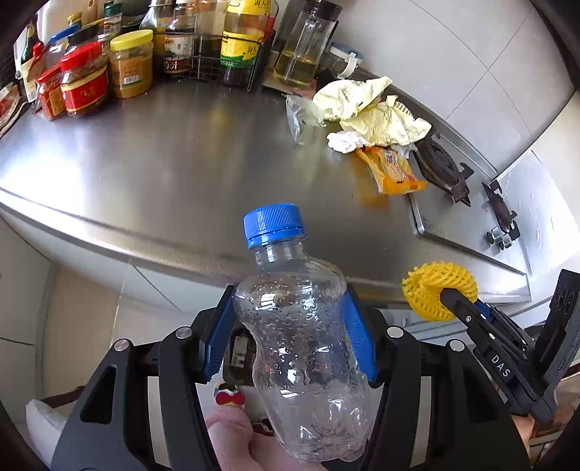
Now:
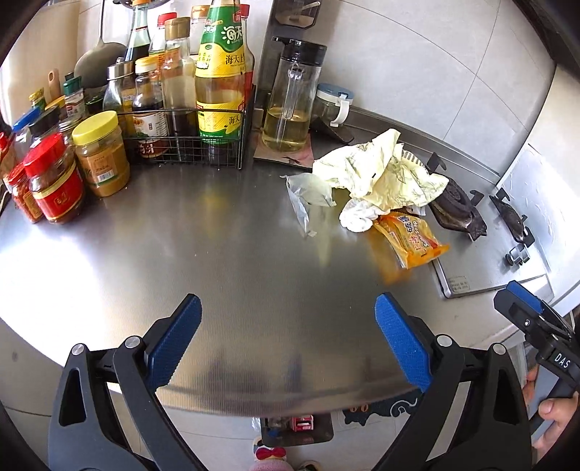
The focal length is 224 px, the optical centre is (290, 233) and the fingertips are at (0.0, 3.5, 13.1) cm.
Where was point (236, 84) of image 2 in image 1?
[259, 24]
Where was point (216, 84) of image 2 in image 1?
[242, 20]
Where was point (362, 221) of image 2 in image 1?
[347, 144]
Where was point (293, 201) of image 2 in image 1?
[289, 116]
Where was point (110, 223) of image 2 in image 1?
[124, 120]
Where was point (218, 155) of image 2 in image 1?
[232, 77]
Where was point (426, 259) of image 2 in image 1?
[402, 188]
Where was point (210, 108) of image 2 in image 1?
[234, 36]
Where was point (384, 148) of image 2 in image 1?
[374, 86]
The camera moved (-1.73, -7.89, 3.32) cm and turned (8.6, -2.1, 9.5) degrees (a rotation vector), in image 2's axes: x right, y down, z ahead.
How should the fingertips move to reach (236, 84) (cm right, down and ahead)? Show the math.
In image 1: (259, 24)
Lens distortion: too large to triangulate
Depth ≈ 23.4 cm
Right of the camera ≈ -6.8 cm
Down from the camera ≈ -19.0 cm
From the fingertips = (right, down, depth) - fingertips = (-6.8, -19.0, 23.4) - (0.0, 3.5, 13.1) = (-6.8, -22.5, 10.3) cm
Is that point where the fingertips would close? no
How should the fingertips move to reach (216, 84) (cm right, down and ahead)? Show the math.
In image 1: (242, 20)
Lens distortion: too large to triangulate
Depth ≈ 21.8 cm
Right of the camera ≈ -9.1 cm
Down from the camera ≈ -18.3 cm
From the fingertips = (right, down, depth) - fingertips = (-9.1, -18.3, 21.8) - (0.0, 3.5, 13.1) = (-9.1, -21.8, 8.7) cm
Is that point where the fingertips would close? no
